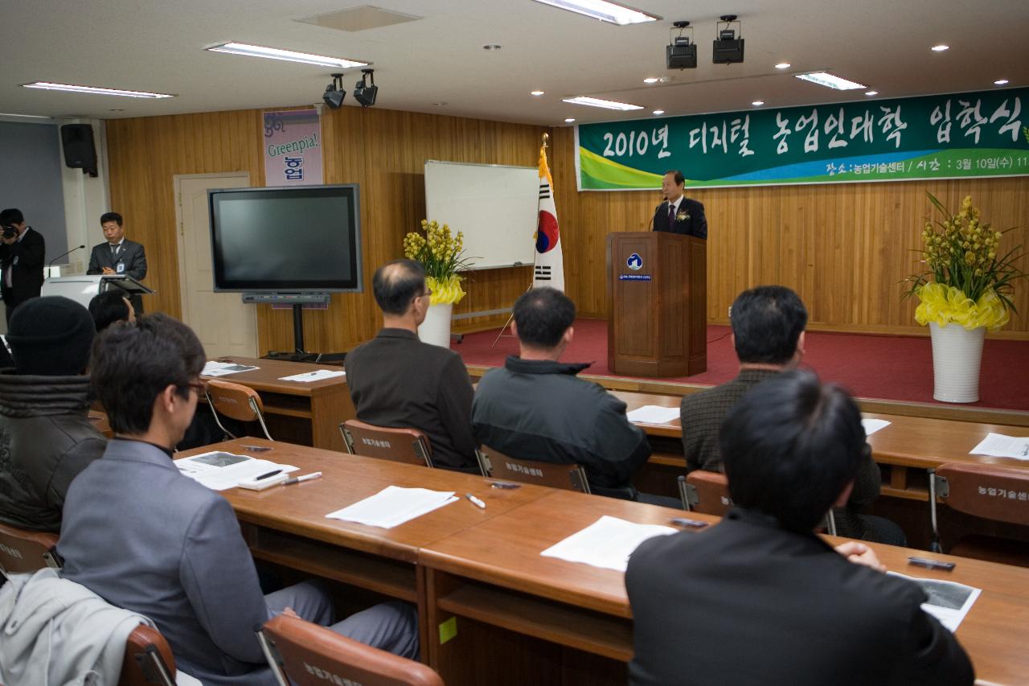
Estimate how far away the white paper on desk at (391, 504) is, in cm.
239.8
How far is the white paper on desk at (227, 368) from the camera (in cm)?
532.8
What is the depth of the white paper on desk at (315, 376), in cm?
501.2
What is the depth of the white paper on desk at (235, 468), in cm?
285.9
